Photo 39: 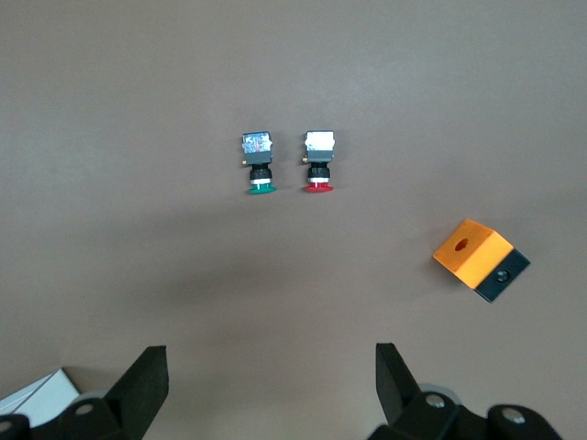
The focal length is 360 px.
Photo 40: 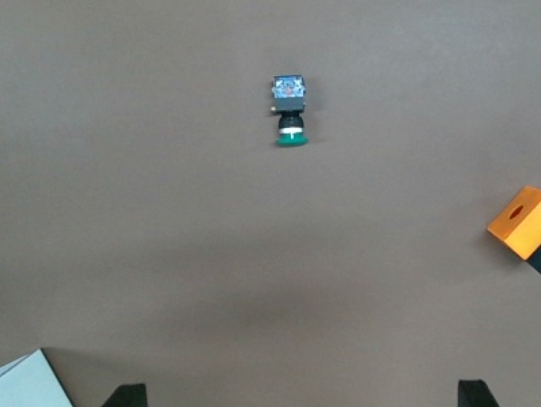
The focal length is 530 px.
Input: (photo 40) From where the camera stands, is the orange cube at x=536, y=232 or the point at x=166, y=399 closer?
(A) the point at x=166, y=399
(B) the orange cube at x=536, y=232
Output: B
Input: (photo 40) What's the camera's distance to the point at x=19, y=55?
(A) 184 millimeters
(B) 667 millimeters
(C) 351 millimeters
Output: B
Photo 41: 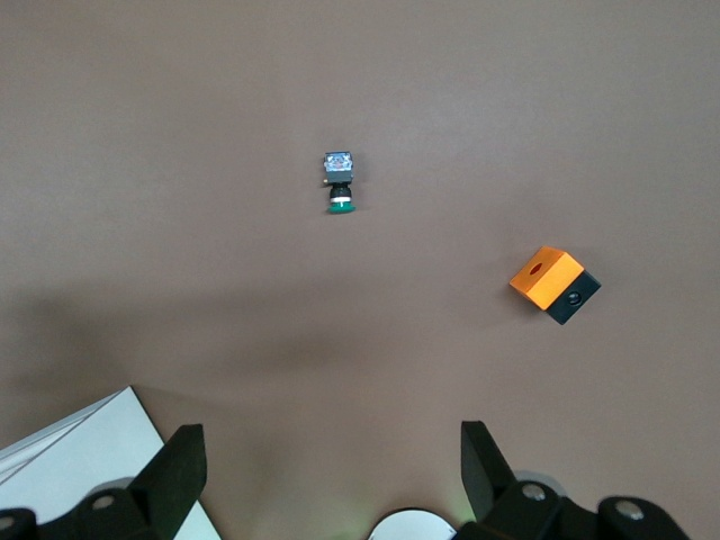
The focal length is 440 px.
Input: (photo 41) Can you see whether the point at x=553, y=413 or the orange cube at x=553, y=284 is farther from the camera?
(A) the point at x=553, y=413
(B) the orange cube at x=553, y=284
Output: A
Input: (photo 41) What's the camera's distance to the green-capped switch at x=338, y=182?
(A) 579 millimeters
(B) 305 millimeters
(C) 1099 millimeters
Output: A
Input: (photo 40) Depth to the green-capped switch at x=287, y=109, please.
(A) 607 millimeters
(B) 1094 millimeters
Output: A
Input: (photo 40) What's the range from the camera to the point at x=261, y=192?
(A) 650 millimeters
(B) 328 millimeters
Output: A
